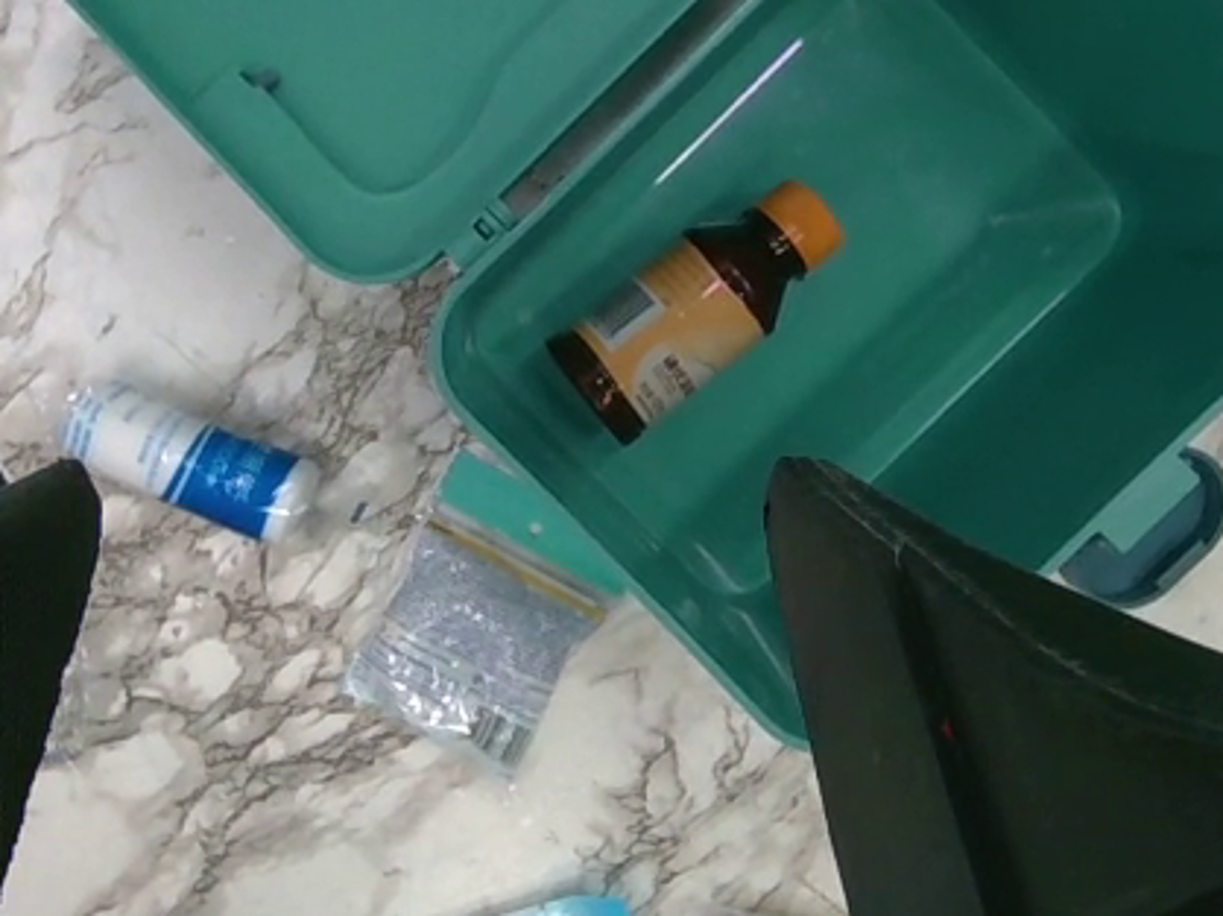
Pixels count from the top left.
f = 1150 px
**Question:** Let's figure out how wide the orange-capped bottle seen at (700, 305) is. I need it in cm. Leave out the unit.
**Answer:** 4.0

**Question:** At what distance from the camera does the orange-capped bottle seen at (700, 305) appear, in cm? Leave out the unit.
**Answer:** 35.9

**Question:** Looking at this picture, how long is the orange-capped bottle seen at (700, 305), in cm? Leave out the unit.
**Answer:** 9.9

